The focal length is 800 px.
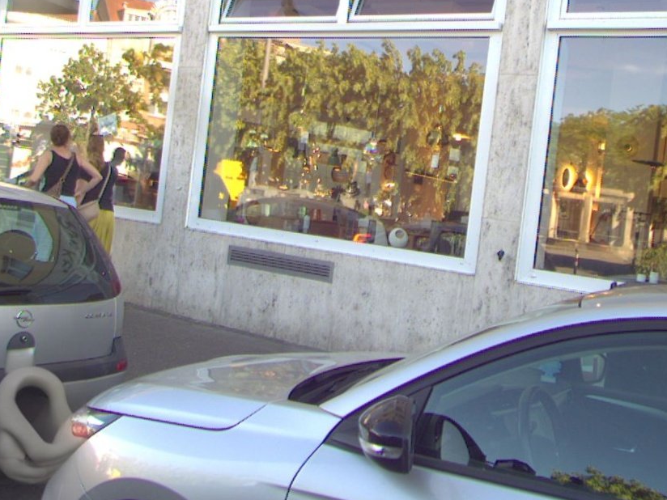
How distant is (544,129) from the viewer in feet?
20.6

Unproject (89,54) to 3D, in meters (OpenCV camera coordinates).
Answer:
(-3.44, -2.68, 11.43)

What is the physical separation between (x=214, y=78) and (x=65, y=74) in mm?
3962

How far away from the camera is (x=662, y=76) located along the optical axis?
10.9 meters

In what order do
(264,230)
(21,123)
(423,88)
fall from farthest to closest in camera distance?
(423,88) → (21,123) → (264,230)

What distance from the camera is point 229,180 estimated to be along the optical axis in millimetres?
8729

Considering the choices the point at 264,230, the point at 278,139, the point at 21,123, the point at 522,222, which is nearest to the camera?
the point at 522,222

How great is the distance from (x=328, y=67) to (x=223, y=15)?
7.95 metres

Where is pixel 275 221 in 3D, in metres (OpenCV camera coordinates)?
(-0.64, -0.32, 9.03)

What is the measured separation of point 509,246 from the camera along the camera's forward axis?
6399 mm

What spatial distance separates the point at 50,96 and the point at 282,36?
4722 mm

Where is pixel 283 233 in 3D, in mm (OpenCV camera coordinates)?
(-470, -159, 7685)

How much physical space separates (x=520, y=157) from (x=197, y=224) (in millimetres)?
3554

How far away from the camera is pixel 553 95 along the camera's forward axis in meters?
6.26

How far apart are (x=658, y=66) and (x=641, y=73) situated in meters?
0.24

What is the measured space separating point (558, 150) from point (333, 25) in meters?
2.41

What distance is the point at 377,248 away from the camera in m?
7.14

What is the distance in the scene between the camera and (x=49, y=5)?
10.9 m

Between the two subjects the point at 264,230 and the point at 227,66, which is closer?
the point at 264,230

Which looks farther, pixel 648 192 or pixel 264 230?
pixel 648 192

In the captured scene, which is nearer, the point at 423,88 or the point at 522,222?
the point at 522,222

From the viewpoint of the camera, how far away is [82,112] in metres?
11.5

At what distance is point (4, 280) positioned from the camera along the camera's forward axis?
3.71m
